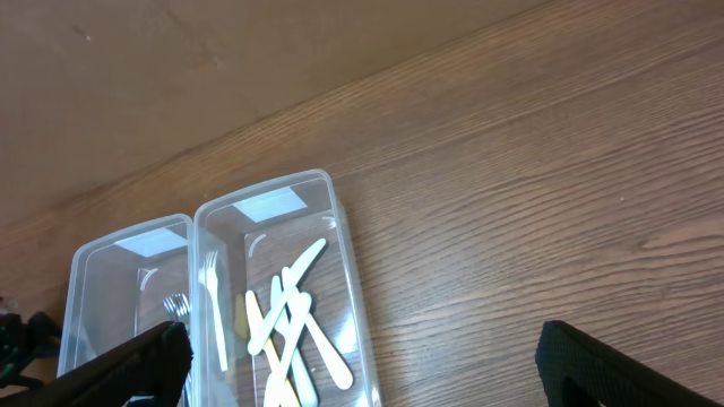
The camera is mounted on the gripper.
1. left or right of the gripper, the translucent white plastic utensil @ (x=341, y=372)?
left
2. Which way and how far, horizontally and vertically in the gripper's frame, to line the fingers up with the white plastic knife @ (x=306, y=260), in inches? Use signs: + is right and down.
-2.9, 8.1
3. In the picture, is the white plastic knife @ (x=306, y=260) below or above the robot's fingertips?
above
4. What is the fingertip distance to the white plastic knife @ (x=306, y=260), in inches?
16.2
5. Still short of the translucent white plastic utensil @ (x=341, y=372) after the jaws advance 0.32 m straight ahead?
no
